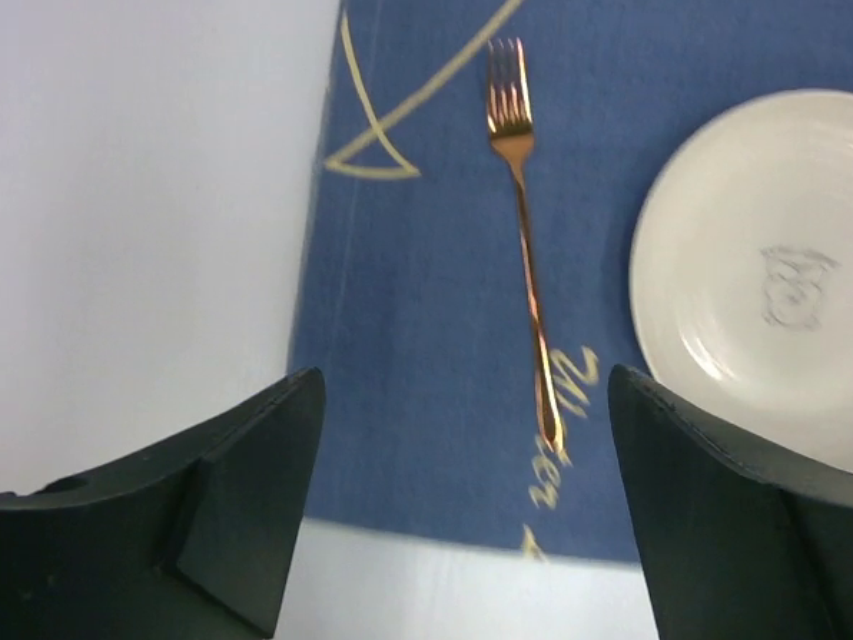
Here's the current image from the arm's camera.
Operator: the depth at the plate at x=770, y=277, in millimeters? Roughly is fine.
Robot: 300
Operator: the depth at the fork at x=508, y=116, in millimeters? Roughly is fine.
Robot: 300
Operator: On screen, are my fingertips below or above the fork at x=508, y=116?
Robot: below
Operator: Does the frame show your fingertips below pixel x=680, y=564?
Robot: no
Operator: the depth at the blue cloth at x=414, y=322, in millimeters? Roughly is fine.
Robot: 296
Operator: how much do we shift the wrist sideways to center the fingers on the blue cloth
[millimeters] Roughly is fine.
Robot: left: 27
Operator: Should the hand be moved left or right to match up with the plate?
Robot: right
